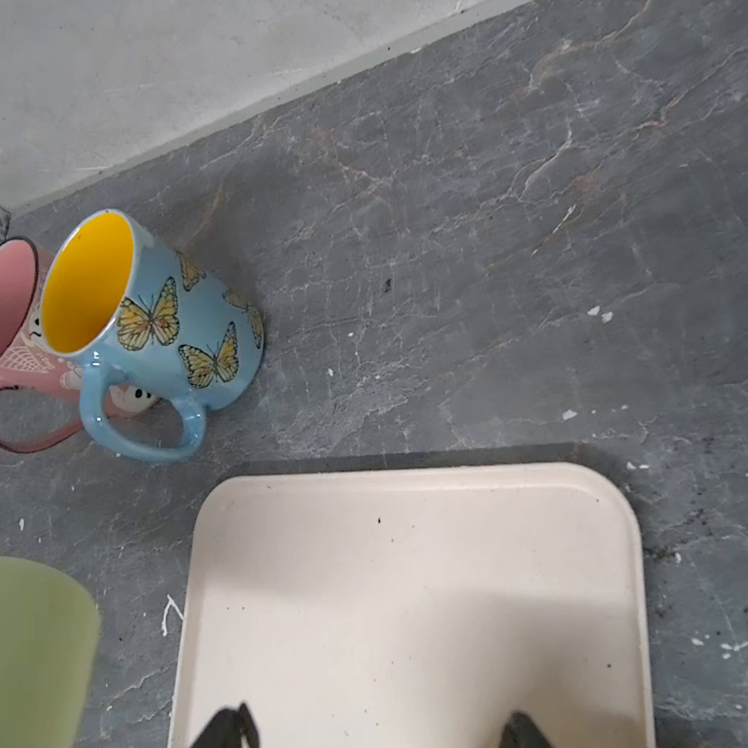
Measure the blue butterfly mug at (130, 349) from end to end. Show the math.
Actual size ≈ 10.7 cm
Opposite edges: (81, 419), (193, 262)
Size in pixels = √((193 − 81)² + (419 − 262)²) = 193 px
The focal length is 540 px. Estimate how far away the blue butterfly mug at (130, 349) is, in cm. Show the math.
Depth = focal length × actual size / size in pixels = 540 × 10.7 / 193 = 29.9 cm
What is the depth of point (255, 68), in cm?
45.5
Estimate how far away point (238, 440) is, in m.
0.380
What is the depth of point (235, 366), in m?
0.360
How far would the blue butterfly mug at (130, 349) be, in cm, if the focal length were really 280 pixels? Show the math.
Depth = focal length × actual size / size in pixels = 280 × 10.7 / 193 = 15.5 cm
